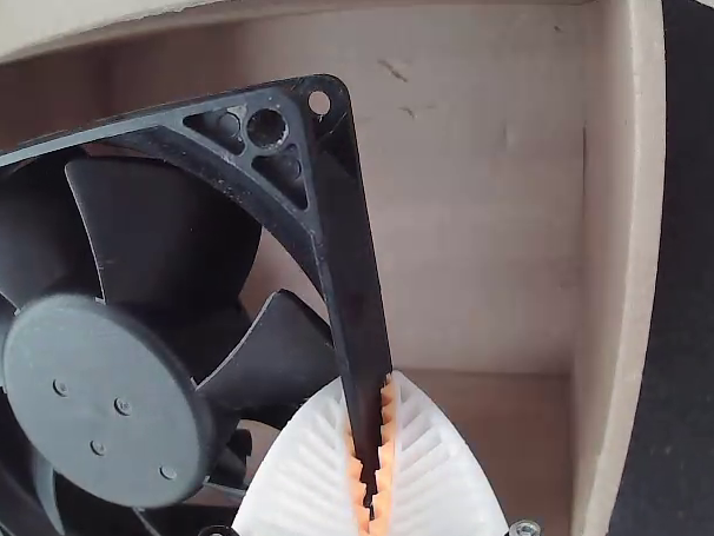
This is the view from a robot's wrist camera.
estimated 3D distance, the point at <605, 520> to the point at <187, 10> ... 0.138 m
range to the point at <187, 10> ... 0.114 m
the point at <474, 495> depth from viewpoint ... 0.110 m
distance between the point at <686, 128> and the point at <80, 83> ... 0.198 m
